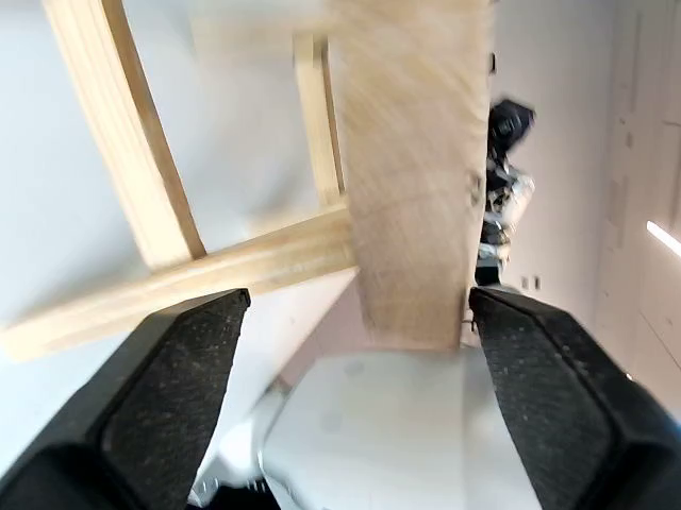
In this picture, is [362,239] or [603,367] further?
[362,239]

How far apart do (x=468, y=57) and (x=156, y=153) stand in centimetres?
11.3

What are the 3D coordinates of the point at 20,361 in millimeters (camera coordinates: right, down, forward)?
(-186, 49, 180)

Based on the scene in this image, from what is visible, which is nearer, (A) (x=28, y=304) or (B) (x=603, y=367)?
(B) (x=603, y=367)

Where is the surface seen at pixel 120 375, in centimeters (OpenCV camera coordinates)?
(-3.9, 1.7, 5.6)

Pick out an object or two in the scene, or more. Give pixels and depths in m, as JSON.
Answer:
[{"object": "board", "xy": [409, 191], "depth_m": 0.083}]

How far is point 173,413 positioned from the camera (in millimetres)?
63

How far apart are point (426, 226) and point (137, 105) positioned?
0.12m

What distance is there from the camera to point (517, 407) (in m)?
0.07

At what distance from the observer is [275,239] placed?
120mm

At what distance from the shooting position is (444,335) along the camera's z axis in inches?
3.78

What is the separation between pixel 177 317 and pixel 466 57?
0.09 meters

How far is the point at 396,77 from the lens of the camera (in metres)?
0.07

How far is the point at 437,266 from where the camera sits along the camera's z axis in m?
0.09

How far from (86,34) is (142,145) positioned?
39mm

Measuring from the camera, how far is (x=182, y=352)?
0.07 metres

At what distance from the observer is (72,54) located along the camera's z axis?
114 millimetres
